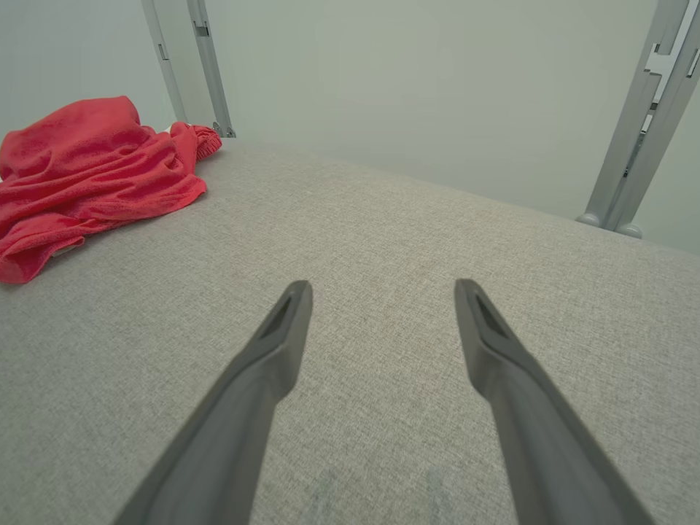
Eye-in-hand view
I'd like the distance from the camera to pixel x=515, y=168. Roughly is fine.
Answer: 0.61 m
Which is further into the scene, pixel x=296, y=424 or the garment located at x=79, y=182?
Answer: the garment located at x=79, y=182
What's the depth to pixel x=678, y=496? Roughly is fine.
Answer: 0.14 m
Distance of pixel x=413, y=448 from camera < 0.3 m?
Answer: yes
